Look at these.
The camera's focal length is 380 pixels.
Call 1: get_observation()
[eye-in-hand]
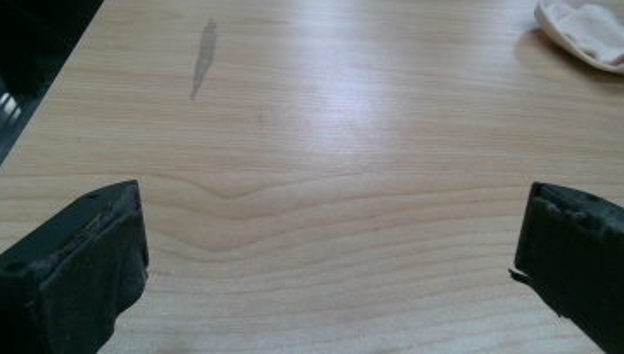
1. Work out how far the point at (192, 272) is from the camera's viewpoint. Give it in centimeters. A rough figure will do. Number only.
12
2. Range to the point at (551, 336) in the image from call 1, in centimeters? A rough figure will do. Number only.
12
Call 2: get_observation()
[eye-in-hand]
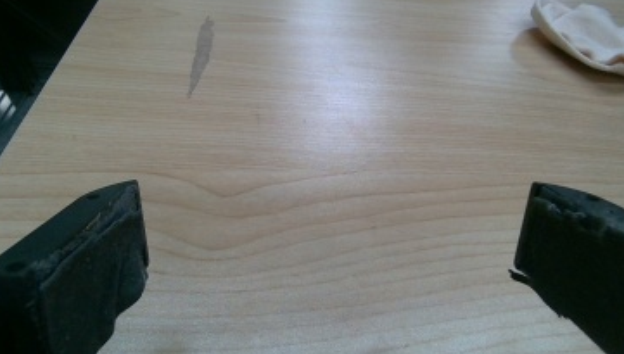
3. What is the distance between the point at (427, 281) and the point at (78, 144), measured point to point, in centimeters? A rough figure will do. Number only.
15
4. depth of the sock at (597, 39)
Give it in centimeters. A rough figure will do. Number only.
28
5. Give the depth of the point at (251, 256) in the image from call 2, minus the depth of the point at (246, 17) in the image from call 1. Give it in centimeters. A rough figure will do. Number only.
-13
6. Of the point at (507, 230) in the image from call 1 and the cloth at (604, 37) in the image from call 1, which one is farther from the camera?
cloth at (604, 37) in the image from call 1
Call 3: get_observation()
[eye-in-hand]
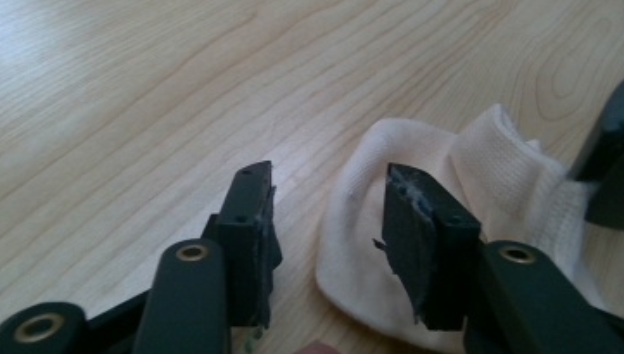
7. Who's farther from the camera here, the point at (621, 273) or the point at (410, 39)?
point at (410, 39)
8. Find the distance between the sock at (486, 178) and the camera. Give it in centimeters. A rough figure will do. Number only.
12
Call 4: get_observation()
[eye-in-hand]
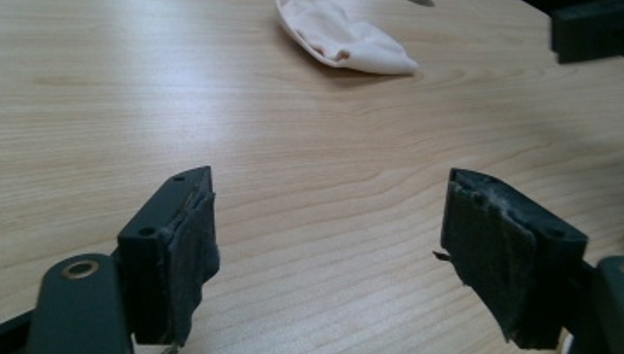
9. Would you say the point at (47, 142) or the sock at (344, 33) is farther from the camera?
sock at (344, 33)
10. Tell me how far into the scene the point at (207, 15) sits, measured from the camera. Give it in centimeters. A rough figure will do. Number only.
27
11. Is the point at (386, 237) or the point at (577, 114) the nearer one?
point at (386, 237)
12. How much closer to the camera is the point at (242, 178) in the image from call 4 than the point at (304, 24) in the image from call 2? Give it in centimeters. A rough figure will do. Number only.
9
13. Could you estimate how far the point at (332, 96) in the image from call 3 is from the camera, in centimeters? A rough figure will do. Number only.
15
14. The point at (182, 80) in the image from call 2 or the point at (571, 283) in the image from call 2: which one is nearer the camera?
point at (571, 283) in the image from call 2
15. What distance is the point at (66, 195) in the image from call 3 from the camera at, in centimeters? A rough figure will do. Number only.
10
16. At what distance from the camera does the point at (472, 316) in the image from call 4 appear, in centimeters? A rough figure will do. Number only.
14
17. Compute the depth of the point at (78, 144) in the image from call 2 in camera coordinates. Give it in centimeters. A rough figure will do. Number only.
15
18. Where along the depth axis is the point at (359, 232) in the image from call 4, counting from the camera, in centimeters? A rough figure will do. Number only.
16
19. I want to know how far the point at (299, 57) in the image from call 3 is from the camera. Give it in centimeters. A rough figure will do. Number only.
16
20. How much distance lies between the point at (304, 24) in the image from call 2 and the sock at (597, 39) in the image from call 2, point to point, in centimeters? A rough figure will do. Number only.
21
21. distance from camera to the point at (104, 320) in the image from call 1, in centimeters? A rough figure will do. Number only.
7
